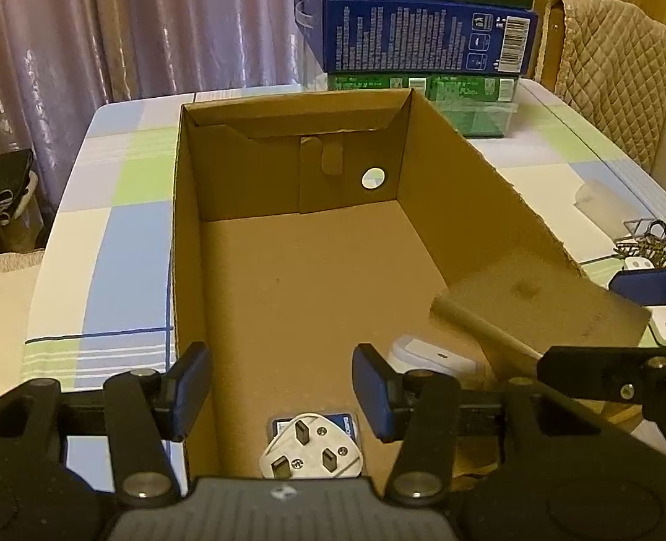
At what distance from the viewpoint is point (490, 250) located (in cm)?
32.4

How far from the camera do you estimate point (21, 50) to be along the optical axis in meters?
1.13

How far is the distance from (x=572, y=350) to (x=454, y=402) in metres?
0.08

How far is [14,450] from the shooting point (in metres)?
0.06

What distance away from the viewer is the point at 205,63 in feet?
4.51

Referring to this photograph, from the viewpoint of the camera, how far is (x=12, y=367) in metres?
0.58

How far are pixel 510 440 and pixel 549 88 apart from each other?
875mm

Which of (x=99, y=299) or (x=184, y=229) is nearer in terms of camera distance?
(x=184, y=229)

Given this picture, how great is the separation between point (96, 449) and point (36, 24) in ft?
4.77

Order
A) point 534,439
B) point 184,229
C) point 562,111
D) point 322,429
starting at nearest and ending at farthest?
point 534,439 → point 322,429 → point 184,229 → point 562,111

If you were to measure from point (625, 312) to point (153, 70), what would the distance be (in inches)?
59.28

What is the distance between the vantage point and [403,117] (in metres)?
0.41

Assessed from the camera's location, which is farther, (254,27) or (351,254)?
(254,27)

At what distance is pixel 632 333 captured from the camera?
0.18 m

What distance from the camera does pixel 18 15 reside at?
3.438 ft

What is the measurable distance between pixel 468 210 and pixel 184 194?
214 millimetres

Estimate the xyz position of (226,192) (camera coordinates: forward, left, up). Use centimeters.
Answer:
(42.6, 10.1, 7.4)

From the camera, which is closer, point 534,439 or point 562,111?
point 534,439

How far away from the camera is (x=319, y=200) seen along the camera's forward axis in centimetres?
45.7

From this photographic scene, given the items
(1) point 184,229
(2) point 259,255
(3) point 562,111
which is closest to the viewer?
(1) point 184,229

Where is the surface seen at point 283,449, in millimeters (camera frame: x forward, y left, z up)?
(235, 25, -97)

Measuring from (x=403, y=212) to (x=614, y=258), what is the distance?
0.25m

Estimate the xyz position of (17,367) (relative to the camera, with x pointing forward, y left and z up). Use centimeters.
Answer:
(58.1, 48.1, -16.1)
